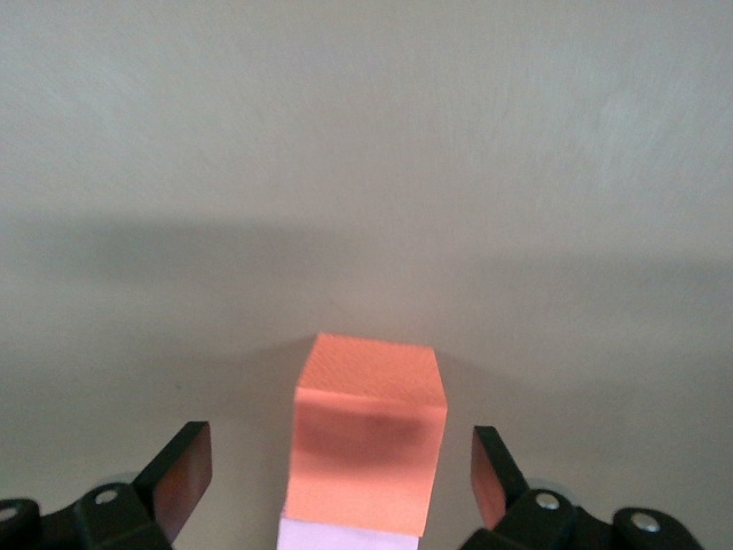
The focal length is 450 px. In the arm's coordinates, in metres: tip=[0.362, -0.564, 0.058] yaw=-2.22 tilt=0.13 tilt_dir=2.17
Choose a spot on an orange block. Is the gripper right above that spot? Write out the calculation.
Orange block: at (370, 398)
Spot straight below the gripper: (344, 437)
Offset right in the picture ≈ 0.010 m
Offset up in the picture ≈ 0.016 m
Picture right, in the arm's axes = (cos(yaw), sin(yaw)) = (cos(-2.22), sin(-2.22)) = (-0.605, -0.797)
Picture up, in the arm's axes = (-sin(yaw), cos(yaw)) = (0.797, -0.605)
Move = offset right × picture right + offset up × picture up = 0.010 × (-0.605, -0.797) + 0.016 × (0.797, -0.605) = (0.007, -0.018) m
New position = tip + move = (0.362, -0.564) + (0.007, -0.018) = (0.369, -0.582) m
Distance to move = √(0.007² + (-0.018)²) = 0.019 m
Lined up (within 0.02 m)? 0.019 < 0.02, so yes
